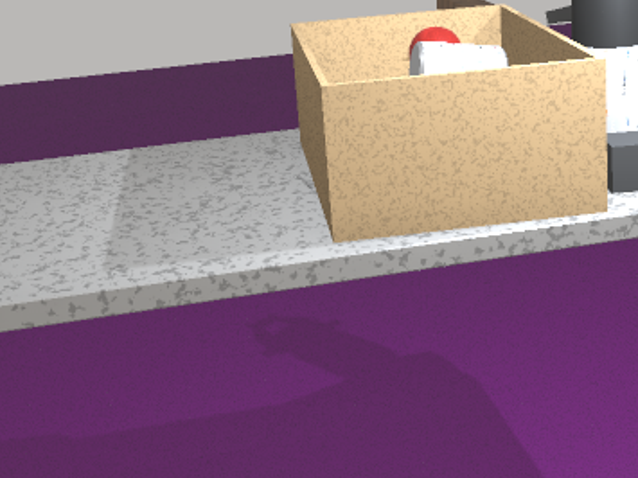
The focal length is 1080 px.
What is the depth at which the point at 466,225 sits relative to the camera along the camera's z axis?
1.157m

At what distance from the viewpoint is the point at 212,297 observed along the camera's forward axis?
43.53 inches

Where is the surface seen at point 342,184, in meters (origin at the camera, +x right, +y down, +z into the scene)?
(0.024, -0.057, 1.127)

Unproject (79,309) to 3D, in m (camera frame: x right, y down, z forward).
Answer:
(-0.235, 0.069, 1.085)

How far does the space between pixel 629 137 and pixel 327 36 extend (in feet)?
1.463

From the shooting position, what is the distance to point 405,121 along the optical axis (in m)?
1.110

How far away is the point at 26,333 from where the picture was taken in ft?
8.956

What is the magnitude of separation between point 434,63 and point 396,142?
210 millimetres

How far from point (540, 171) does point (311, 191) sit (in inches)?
11.74

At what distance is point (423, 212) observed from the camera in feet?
3.764

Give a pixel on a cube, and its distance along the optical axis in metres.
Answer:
[633,162], 1.210 metres

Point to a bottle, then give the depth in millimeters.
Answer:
(615, 17), 1210 millimeters

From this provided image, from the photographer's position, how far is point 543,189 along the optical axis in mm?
1152

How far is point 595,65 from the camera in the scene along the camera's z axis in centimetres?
111.0

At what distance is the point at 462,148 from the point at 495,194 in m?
0.065

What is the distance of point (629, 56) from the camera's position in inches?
48.36
